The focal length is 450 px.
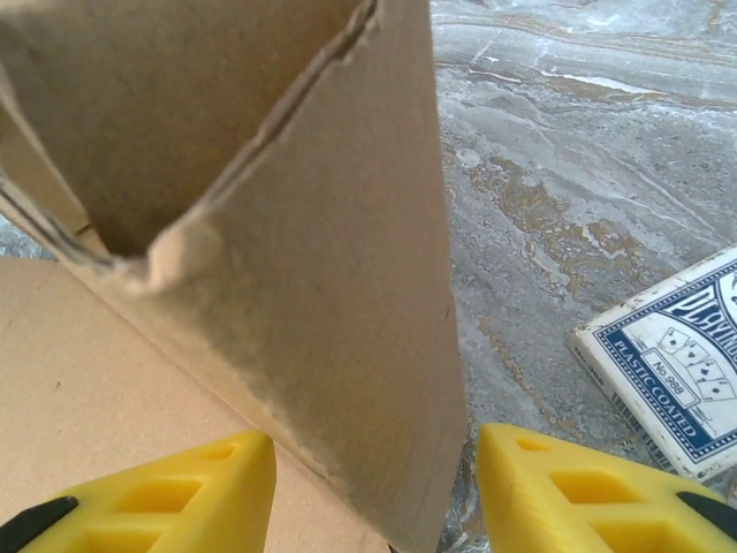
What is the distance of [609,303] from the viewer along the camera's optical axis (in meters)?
0.204

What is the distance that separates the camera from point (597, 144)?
0.248m

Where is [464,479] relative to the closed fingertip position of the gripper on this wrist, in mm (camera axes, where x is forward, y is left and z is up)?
(91, -38, -48)

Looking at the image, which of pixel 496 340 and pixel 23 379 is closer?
pixel 496 340

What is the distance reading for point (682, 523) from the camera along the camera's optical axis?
0.056 meters

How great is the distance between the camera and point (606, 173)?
23.8 centimetres

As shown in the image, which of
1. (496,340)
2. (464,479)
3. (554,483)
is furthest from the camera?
(496,340)

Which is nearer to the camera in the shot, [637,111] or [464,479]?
[464,479]

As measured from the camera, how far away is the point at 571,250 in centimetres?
22.2

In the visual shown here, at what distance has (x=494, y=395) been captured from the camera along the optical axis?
0.650ft

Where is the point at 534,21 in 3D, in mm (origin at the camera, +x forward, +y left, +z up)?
(311, -115, 179)

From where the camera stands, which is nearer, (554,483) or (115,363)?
(554,483)

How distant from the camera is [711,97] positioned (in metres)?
0.243

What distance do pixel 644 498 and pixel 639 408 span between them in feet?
0.394

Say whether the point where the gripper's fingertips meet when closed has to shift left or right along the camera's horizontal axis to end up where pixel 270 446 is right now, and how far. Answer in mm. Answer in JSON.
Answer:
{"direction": "left", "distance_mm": 21}

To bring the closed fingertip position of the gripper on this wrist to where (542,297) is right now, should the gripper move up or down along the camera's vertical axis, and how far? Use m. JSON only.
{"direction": "up", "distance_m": 0.025}

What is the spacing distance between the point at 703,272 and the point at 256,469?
18.9cm

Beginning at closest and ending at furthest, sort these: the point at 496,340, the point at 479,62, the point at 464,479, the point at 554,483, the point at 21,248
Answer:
1. the point at 554,483
2. the point at 464,479
3. the point at 496,340
4. the point at 479,62
5. the point at 21,248

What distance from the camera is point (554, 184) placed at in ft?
0.796

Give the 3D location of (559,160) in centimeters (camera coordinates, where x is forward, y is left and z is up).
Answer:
(24.9, -10.5, 6.5)

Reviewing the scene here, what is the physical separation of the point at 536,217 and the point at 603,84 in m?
0.104

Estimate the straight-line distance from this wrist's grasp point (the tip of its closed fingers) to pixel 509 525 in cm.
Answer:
3.0

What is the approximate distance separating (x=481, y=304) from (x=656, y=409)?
0.276 feet

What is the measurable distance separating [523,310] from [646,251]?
65mm

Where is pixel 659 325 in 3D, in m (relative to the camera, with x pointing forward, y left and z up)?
(0.176, -0.114, -0.019)

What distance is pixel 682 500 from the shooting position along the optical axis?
0.199ft

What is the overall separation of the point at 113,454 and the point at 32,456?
5.1 cm
